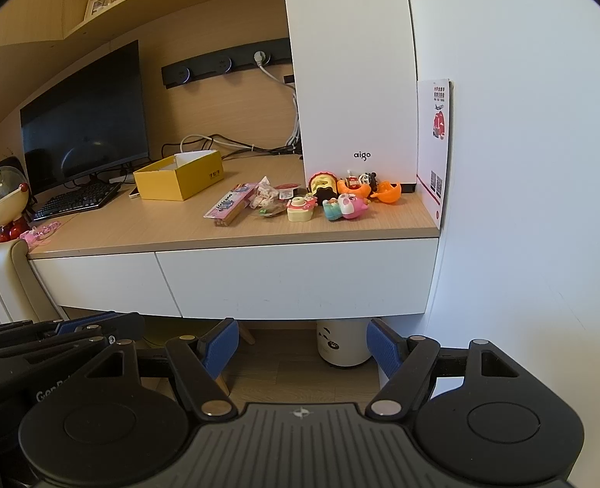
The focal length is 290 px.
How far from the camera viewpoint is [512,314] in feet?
0.670

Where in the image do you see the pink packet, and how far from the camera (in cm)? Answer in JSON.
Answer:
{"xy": [231, 205], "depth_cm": 47.3}

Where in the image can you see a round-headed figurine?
(5, 199)

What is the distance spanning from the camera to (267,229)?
17.31 inches

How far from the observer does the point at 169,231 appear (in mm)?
485

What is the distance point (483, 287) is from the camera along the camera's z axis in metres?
0.266

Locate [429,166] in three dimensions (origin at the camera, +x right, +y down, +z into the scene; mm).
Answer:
(202, -123, 409)

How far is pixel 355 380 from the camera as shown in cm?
100.8

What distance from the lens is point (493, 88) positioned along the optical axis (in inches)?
7.76

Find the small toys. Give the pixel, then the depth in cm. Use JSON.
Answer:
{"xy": [329, 194], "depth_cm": 47.5}

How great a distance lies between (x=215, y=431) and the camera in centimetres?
4.6

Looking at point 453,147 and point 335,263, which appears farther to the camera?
point 335,263

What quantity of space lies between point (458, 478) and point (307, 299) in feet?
1.471

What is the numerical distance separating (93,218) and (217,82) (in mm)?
556

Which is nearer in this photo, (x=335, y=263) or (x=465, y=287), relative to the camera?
(x=465, y=287)

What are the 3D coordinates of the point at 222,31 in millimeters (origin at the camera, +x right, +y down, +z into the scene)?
(-248, -673, 704)

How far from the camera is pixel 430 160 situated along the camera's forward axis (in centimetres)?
39.9

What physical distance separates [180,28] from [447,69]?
2.842 feet

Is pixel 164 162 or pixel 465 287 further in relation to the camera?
pixel 164 162

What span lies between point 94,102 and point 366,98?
0.910m
